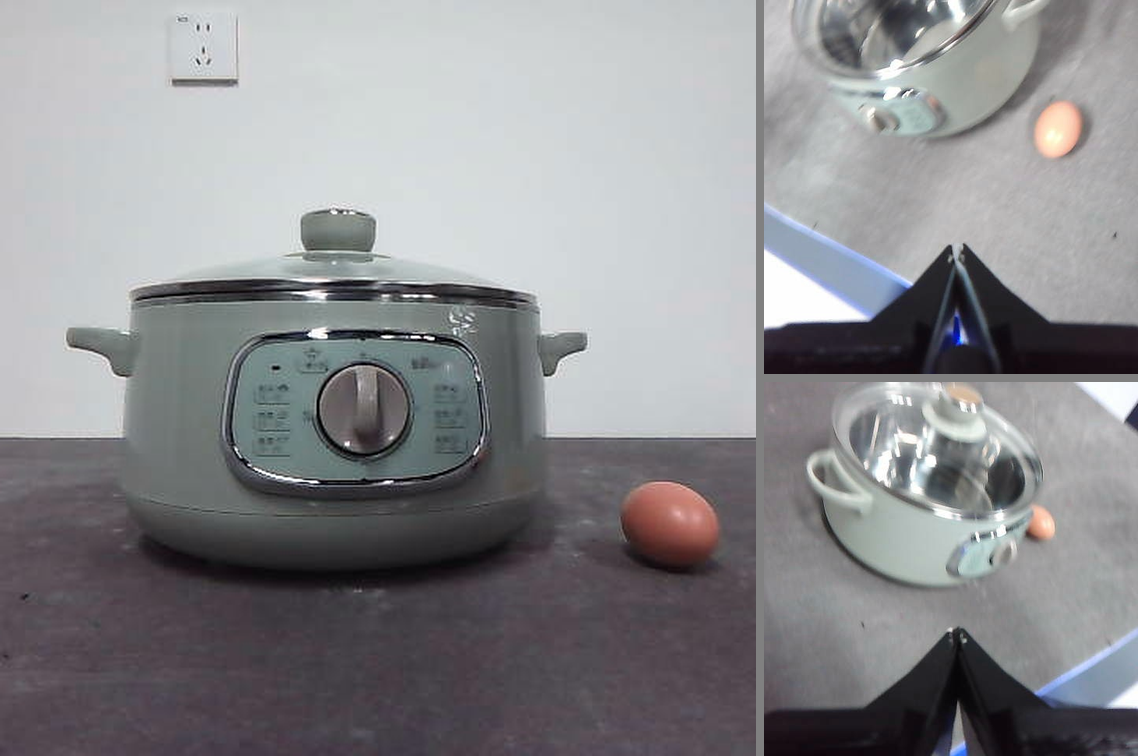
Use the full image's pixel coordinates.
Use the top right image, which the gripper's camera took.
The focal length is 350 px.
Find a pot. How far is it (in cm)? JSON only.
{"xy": [959, 70], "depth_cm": 31.4}
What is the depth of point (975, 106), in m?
0.36
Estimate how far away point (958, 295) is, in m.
0.11
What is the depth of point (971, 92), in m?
0.34
